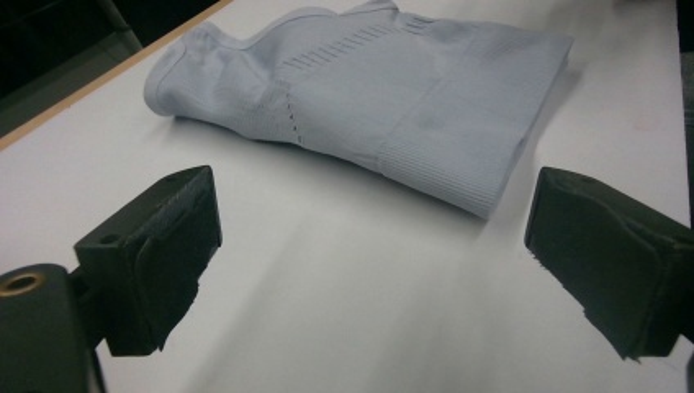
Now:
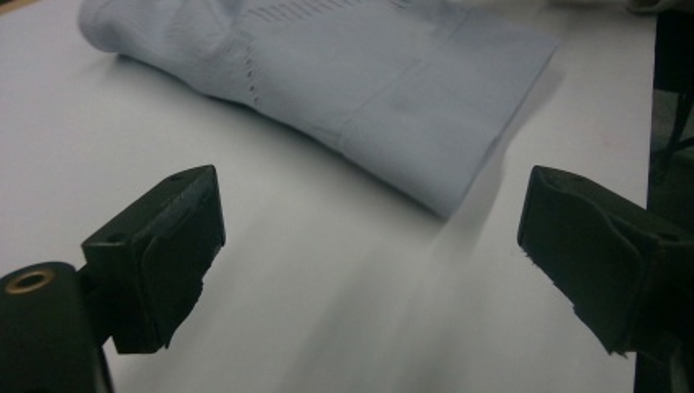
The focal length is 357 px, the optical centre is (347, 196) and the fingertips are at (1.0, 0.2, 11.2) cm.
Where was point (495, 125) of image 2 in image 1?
[520, 127]
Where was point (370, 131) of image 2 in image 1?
[404, 150]
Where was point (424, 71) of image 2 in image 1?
[446, 88]
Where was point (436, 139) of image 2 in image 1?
[465, 148]
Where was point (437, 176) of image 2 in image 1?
[470, 181]
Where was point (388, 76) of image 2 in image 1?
[413, 98]
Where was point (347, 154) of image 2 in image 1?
[386, 174]
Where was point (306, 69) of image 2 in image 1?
[340, 104]
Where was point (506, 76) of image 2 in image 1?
[525, 79]
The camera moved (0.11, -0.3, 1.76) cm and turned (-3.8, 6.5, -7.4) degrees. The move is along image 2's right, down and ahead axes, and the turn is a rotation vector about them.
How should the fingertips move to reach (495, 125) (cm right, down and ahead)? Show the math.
Match in image 1: (520, 127)
Lens distortion: small
Without the rotation = (520, 127) rotated by (3.8, -6.5, 7.4) degrees = (483, 126)
Shift in x = 483 - 495 = -12 px
Pixels from centre = 483 - 347 = 136 px
Depth = (focal length × move right - pixels from centre × move ahead) / shift = (357 × 0.11 - 136 × 1.76) / (-12) = (39.27 - 239.36) / (-12) = -200.09 / (-12) = 16.7 cm
Right of the camera = (x - centre x) × depth / focal length = (495 - 347) × 16.7 / 357 = 6.9 cm
Down from the camera = (y - centre y) × depth / focal length = (125 - 196) × 16.7 / 357 = -3.3 cm
Offset = (right, down, depth) - fingertips = (6.9, -3.3, 16.7) - (1.0, 0.2, 11.2) = (5.9, -3.5, 5.5) cm
Between the fingers? no
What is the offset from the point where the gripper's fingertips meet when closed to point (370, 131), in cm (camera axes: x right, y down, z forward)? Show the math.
Match in image 1: (404, 150)
Lens distortion: small
Without the rotation = (404, 150) rotated by (3.8, -6.5, 7.4) degrees = (370, 132)
Shift in y = 132 - 131 = 1 px, too small to triangulate
Depth ≈ 15.2 cm
Right of the camera = (x - centre x) × depth / focal length = (370 - 347) × 15.2 / 357 = 1.0 cm
Down from the camera = (y - centre y) × depth / focal length = (131 - 196) × 15.2 / 357 = -2.8 cm
Offset = (right, down, depth) - fingertips = (1.0, -2.8, 15.2) - (1.0, 0.2, 11.2) = (0.0, -3.0, 4.0) cm
Between the fingers? no
